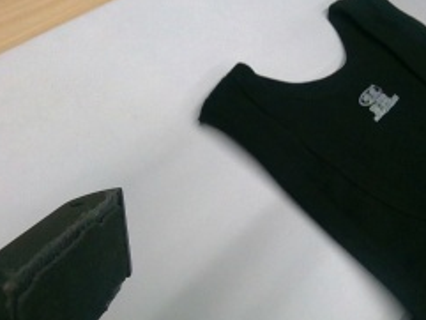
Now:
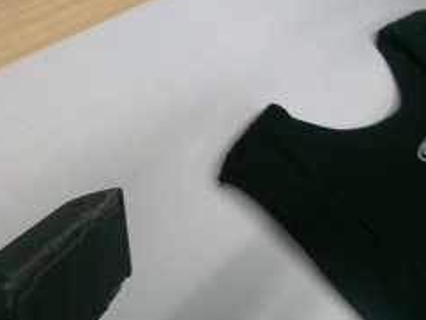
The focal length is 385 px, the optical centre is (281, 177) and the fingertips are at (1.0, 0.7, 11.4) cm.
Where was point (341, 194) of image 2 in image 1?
[296, 130]
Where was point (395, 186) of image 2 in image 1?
[339, 124]
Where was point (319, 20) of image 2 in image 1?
out of view
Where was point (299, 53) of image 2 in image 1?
[263, 25]
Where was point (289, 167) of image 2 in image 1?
[254, 110]
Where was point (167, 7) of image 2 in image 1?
out of view
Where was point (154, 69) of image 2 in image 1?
[145, 41]
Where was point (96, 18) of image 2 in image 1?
[95, 5]
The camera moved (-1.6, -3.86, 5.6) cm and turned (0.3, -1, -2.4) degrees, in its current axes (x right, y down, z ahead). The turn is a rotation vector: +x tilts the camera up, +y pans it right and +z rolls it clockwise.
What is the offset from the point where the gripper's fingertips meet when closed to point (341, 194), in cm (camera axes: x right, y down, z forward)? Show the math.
Same point in image 1: (296, 130)
Lens distortion: small
Without the rotation = (296, 130) rotated by (-0.3, 1, 2.4) degrees = (305, 133)
Disparity in y = 133 - 194 = -61 px
Pixels from centre = 133 - 177 = -44 px
Depth = (focal length * move down - pixels from centre * move ahead) / disparity = (385 * (-3.86) - (-44) * 5.6) / (-61) = (-1486.1 - (-246.4)) / (-61) = -1239.7 / (-61) = 20.3 cm
Right of the camera = (x - centre x) * depth / focal length = (341 - 281) * 20.3 / 385 = 3.2 cm
Down from the camera = (y - centre y) * depth / focal length = (194 - 177) * 20.3 / 385 = 0.9 cm
Offset = (right, down, depth) - fingertips = (3.2, 0.9, 20.3) - (1.0, 0.7, 11.4) = (2.2, 0.2, 8.9) cm
If I closed now, would that point be between the fingertips? no
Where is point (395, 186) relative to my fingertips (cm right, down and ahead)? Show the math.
Same point in image 1: (339, 124)
Lens distortion: small
Without the rotation = (339, 124) rotated by (-0.3, 1, 2.4) degrees = (348, 129)
Disparity in y = 129 - 186 = -57 px
Pixels from centre = 129 - 177 = -48 px
Depth = (focal length * move down - pixels from centre * move ahead) / disparity = (385 * (-3.86) - (-48) * 5.6) / (-57) = (-1486.1 - (-268.8)) / (-57) = -1217.3 / (-57) = 21.4 cm
Right of the camera = (x - centre x) * depth / focal length = (395 - 281) * 21.4 / 385 = 6.3 cm
Down from the camera = (y - centre y) * depth / focal length = (186 - 177) * 21.4 / 385 = 0.5 cm
Offset = (right, down, depth) - fingertips = (6.3, 0.5, 21.4) - (1.0, 0.7, 11.4) = (5.3, -0.2, 10.0) cm
If I closed now, would that point be between the fingertips? no
